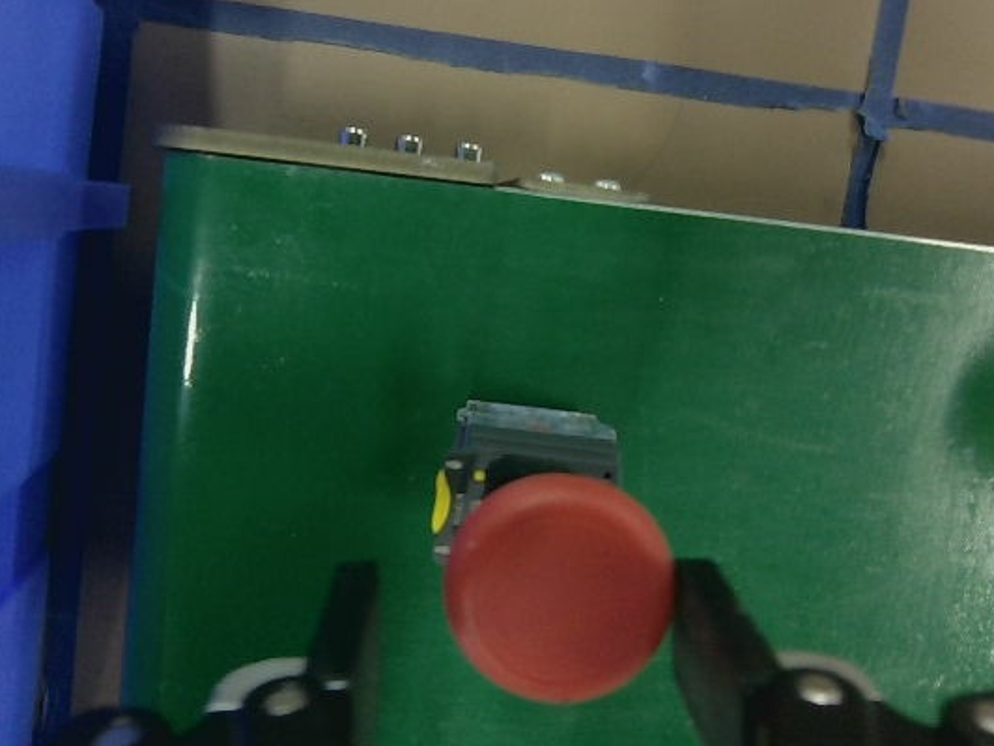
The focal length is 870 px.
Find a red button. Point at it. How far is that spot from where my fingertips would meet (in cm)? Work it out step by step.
Where the fingertips would meet: pixel (522, 611), depth ~ 16.0 cm
Red button: pixel (559, 573), depth ~ 14.5 cm
Ahead = object depth - fingertip depth = 14.5 - 16.0 = -1.5 cm
Right of the fingertips ~ 0.5 cm
Down from the fingertips ~ -1.2 cm
Straight-line distance = sqrt(ahead**2 + right**2 + down**2) = sqrt((-1.5)**2 + 0.5**2 + (-1.2)**2) = 2.0 cm
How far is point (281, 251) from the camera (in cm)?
20.5
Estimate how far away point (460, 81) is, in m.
0.276
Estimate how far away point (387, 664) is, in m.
0.215
